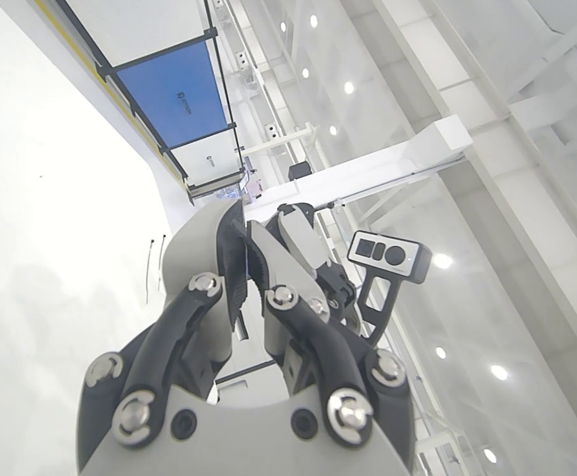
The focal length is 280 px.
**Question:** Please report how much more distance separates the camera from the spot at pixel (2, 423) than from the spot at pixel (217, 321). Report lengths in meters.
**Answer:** 0.08

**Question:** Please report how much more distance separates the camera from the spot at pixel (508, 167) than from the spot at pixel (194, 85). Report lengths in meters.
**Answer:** 0.98

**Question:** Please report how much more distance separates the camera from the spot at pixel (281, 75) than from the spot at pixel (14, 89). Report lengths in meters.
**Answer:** 4.64

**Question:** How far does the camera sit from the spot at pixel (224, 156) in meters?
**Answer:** 2.97

